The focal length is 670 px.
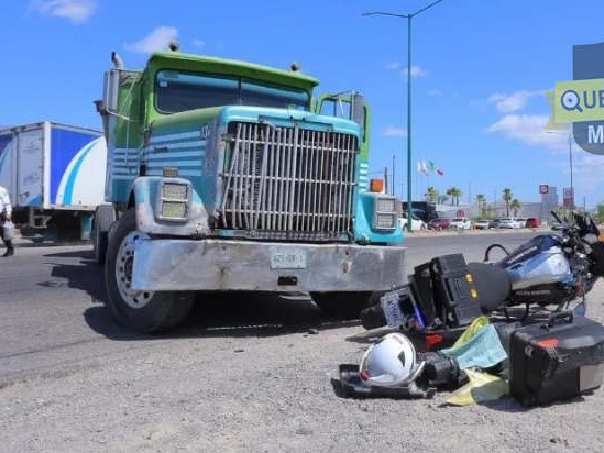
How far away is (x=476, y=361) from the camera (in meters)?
4.47

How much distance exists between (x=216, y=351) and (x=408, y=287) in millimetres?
1780

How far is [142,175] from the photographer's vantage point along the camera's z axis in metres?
7.54

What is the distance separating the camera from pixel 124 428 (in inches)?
154

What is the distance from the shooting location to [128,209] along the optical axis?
6985mm

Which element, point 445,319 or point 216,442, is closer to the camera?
point 216,442

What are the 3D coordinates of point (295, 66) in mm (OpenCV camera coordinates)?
(-80, -1975, 8259)

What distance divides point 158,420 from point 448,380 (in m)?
1.79

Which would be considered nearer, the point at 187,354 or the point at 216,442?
the point at 216,442

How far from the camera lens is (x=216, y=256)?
6011 millimetres

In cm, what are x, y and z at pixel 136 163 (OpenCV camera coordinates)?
(-190, -73, 777)

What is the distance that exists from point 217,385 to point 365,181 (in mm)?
3634

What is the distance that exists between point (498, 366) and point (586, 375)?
0.66 metres

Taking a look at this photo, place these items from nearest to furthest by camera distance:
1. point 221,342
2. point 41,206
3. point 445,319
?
point 445,319 → point 221,342 → point 41,206

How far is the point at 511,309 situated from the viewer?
264 inches

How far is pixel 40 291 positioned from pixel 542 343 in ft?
22.9

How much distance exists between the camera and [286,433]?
3.65m

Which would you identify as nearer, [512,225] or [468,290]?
[468,290]

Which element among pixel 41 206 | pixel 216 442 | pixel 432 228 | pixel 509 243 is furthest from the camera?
pixel 432 228

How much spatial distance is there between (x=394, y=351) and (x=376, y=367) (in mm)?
152

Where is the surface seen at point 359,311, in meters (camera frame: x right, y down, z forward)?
(0.64, 0.95, 7.43)

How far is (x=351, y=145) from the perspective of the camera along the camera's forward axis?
6.73 meters

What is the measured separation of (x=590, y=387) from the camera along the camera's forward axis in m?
3.92
